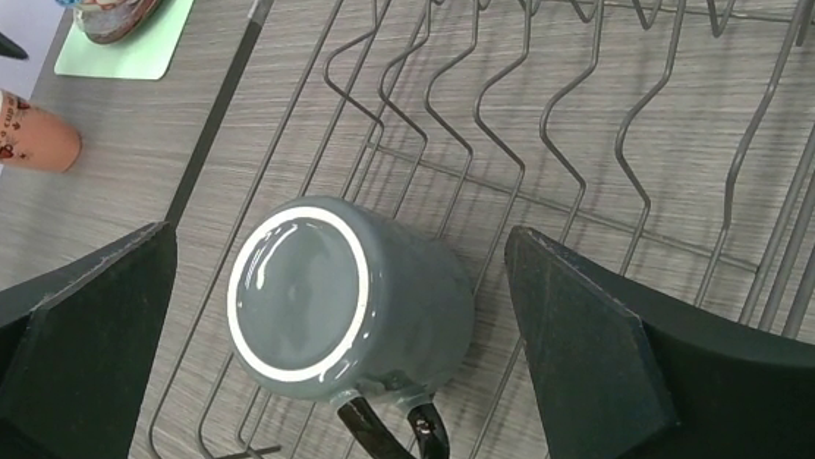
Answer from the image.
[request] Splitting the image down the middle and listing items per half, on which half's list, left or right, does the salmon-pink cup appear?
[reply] left
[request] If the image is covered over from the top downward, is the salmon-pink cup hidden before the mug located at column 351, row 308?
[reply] yes
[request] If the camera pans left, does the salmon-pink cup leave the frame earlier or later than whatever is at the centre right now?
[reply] later
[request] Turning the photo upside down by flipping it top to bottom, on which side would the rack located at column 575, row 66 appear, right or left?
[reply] right
